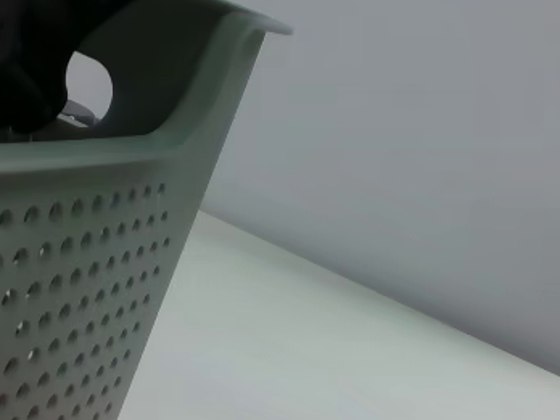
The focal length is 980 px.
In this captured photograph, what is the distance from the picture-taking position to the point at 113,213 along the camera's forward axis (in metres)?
0.26

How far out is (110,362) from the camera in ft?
0.99

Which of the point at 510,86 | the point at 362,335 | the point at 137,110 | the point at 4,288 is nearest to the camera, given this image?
the point at 4,288

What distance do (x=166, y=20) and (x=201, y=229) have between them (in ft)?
1.51

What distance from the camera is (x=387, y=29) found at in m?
0.82

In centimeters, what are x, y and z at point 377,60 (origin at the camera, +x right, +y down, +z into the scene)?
(8.0, -12.4, 82.8)

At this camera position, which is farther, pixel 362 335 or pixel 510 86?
pixel 510 86

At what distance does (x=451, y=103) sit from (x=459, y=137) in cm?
2.8

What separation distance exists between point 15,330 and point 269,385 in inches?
13.16

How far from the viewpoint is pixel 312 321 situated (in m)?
0.68

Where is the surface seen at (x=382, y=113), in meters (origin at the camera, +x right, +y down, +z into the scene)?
(0.085, -0.081, 0.833)

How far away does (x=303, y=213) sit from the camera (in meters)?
0.86

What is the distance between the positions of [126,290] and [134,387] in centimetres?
21.0

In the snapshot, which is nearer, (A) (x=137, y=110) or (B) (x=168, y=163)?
(B) (x=168, y=163)

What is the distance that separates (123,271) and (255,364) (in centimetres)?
30.2

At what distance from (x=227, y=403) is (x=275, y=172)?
380 millimetres

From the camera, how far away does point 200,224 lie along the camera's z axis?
828 millimetres

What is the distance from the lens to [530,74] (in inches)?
31.60

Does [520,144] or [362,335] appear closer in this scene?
[362,335]

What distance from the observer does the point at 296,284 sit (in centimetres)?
76.2

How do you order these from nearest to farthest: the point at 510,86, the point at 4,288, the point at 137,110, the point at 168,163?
1. the point at 4,288
2. the point at 168,163
3. the point at 137,110
4. the point at 510,86

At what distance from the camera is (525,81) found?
2.637ft

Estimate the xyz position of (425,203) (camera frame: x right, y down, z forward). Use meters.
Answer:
(0.122, -0.005, 0.834)
